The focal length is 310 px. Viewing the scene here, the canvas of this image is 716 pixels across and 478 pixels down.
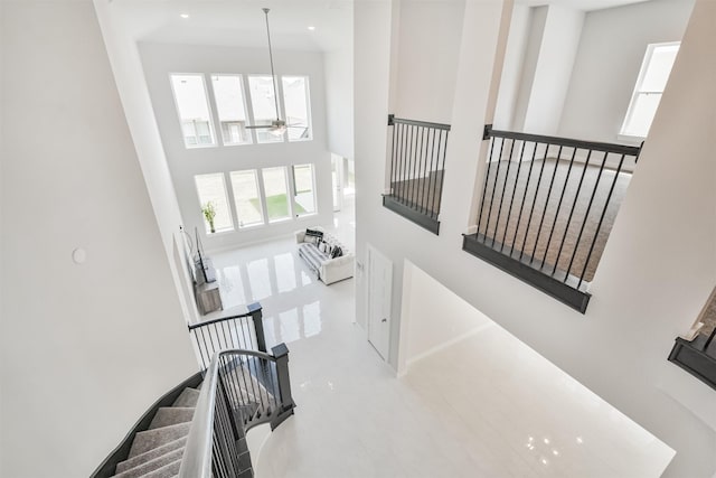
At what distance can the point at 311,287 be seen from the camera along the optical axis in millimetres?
7562

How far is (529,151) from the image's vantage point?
5699 millimetres

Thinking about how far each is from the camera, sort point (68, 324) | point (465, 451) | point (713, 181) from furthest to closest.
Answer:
point (465, 451), point (68, 324), point (713, 181)

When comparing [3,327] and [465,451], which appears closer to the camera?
[3,327]

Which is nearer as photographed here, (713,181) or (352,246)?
(713,181)

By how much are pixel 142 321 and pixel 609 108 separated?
704 cm

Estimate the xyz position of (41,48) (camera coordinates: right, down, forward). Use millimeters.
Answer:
(-2601, -1565, 2553)

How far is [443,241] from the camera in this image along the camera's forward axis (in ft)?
11.1

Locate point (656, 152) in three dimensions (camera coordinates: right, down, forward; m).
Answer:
(1.62, -0.47, 1.68)

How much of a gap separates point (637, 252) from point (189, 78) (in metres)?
9.41

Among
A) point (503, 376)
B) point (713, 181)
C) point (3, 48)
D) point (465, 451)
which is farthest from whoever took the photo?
point (503, 376)

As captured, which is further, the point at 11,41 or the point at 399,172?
the point at 399,172

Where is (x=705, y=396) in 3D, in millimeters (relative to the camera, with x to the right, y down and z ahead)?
(1885, 856, 1683)

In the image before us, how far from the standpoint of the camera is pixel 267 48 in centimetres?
826

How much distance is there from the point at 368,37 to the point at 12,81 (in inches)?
137

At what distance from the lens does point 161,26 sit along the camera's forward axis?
638 cm

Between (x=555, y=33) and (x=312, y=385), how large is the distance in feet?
21.6

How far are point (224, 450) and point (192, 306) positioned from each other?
399 centimetres

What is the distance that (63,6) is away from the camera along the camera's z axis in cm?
256

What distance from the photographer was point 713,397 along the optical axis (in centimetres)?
165

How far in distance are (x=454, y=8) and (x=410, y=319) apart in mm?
4561

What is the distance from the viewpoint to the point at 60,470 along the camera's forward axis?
271cm

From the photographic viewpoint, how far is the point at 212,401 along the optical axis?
154 cm
